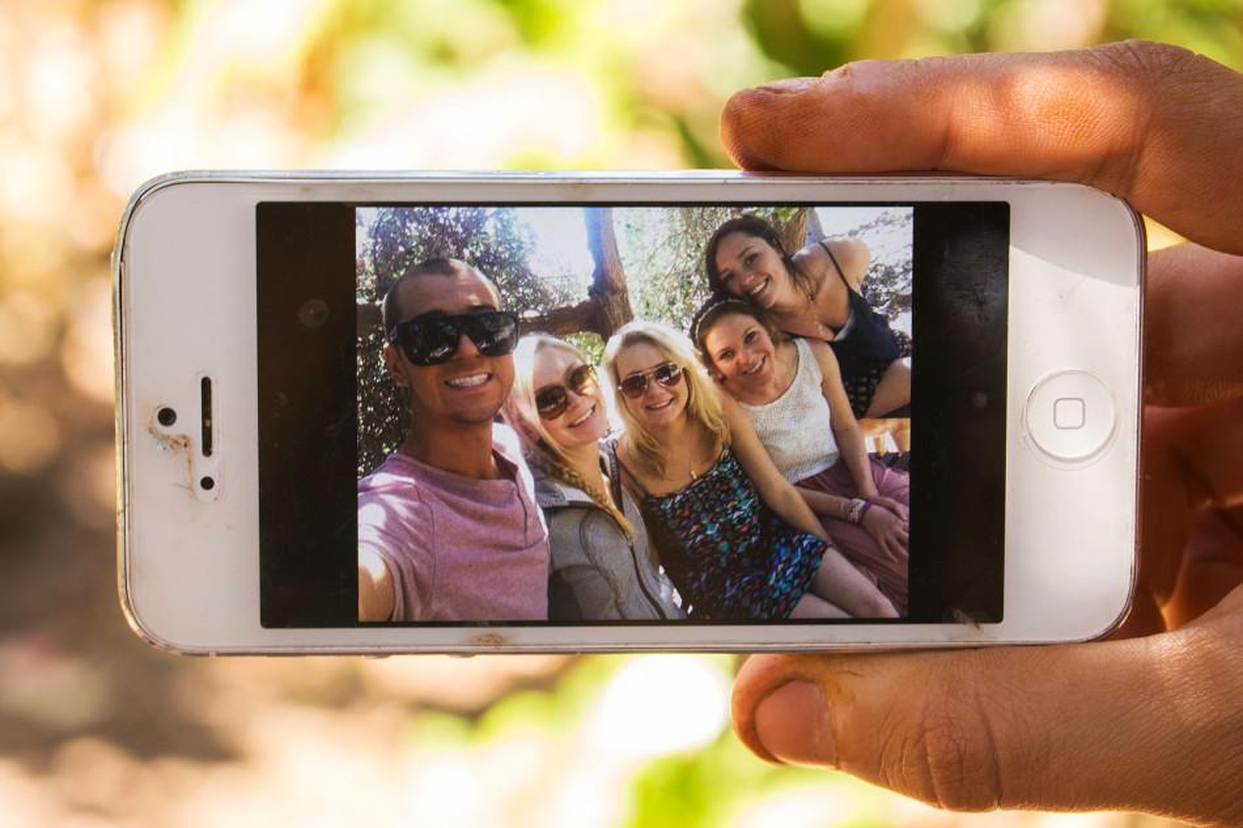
Q: Measure the width of the white smartphone at x=444, y=485 from the image.
(a) 106 mm (b) 56 mm
A: (b)
Q: Estimate the physical length of the white smartphone at x=444, y=485 from the picture.
(a) 123 mm (b) 446 mm (c) 234 mm (d) 848 mm
A: (a)
Q: Tell me how far into the scene the white smartphone at x=444, y=485 sits, measured from the camera.
(a) 319 mm (b) 567 mm (c) 180 mm (d) 1007 mm
A: (c)
